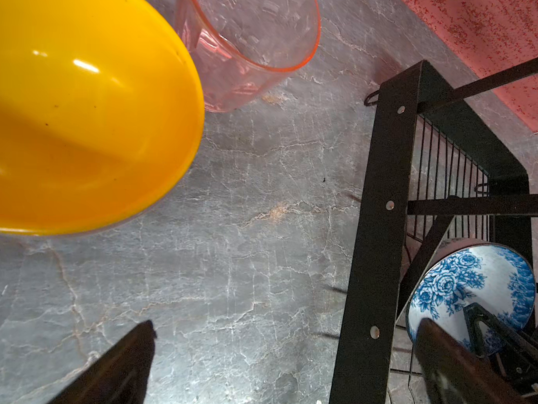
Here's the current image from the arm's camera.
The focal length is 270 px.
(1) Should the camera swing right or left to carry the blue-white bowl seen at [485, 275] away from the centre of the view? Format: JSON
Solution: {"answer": "left"}
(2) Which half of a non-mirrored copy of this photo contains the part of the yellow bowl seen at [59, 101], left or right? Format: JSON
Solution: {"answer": "left"}
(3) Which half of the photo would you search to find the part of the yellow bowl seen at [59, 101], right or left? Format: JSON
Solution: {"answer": "left"}
